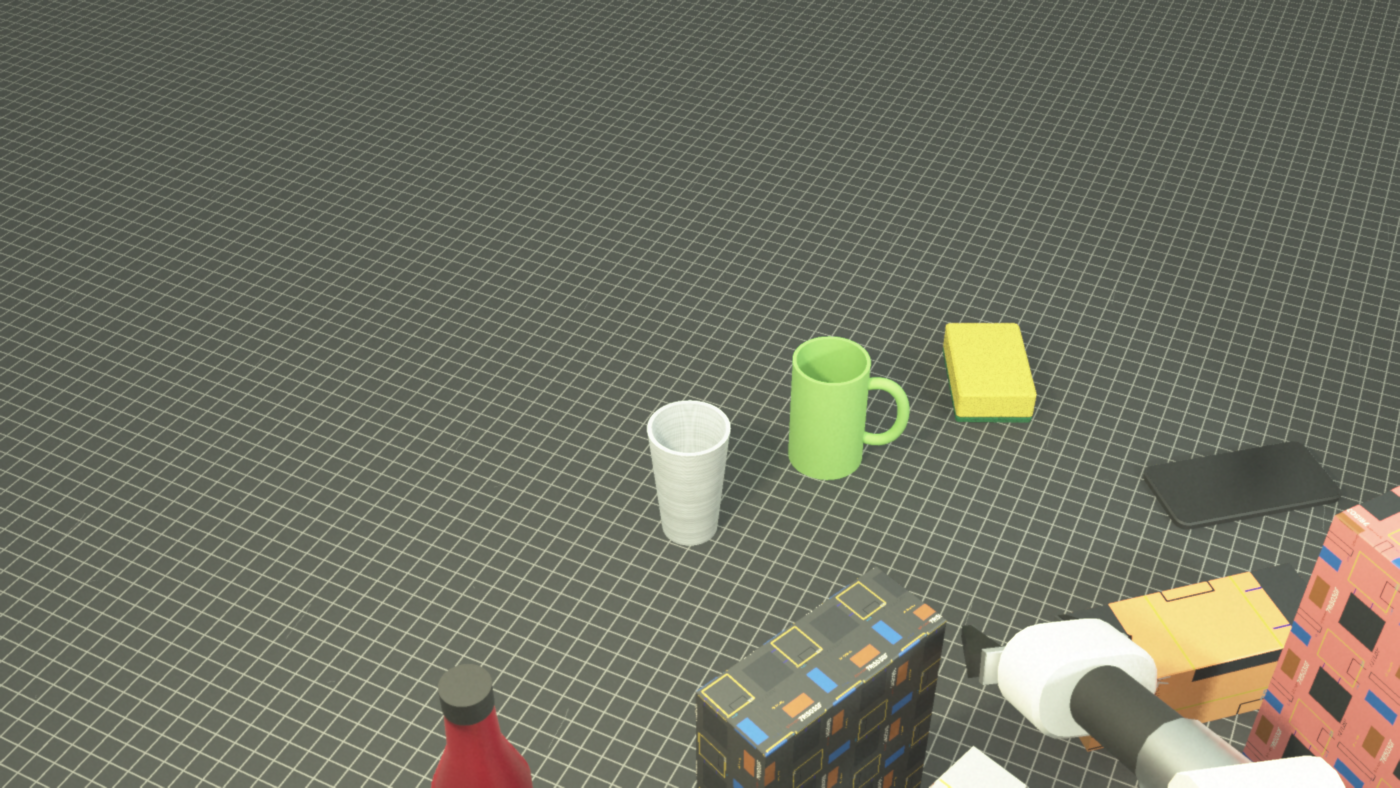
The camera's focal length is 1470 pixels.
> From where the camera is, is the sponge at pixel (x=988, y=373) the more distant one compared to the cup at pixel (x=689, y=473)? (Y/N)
Y
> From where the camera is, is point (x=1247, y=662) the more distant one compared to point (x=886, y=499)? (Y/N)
N
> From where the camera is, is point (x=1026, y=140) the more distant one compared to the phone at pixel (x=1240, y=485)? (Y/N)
Y
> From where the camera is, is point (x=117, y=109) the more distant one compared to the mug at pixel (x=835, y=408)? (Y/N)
Y
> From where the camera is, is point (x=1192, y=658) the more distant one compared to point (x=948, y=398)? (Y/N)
N
